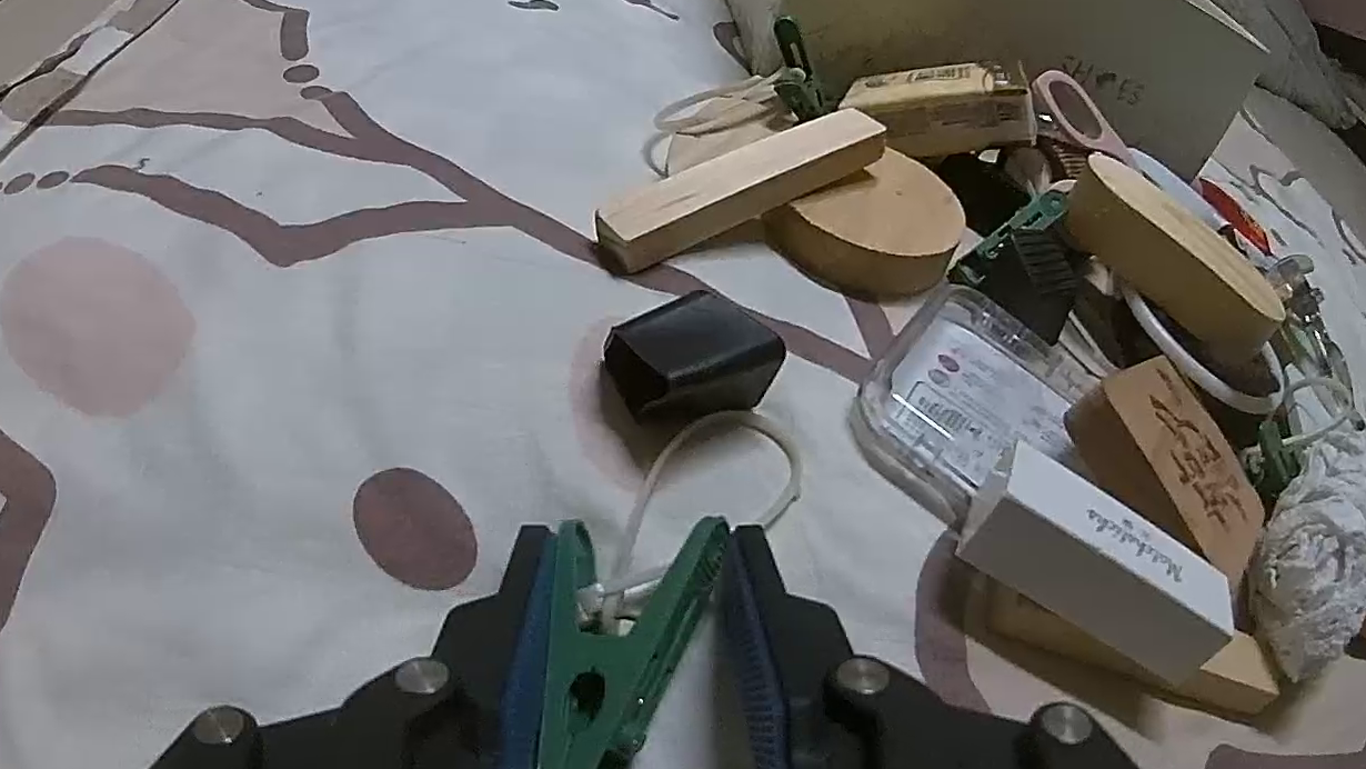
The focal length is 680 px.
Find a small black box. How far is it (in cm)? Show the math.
Position in the image: (693, 355)
Endpoints: (619, 395), (770, 328)
Size in pixels = sqrt((770 - 619)^2 + (395 - 328)^2) = 165 px
True size ≈ 3.4 cm
Depth = focal length * true size / size in pixels = 680 * 3.4 / 165 = 14.0 cm
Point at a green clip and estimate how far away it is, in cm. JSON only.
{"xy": [621, 660], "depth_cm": 9.9}
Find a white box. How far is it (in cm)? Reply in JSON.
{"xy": [1098, 577], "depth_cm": 10.4}
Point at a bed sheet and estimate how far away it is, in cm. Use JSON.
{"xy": [199, 171], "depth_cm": 16.3}
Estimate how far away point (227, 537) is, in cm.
10.5
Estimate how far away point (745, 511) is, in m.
0.135
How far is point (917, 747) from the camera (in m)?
0.064
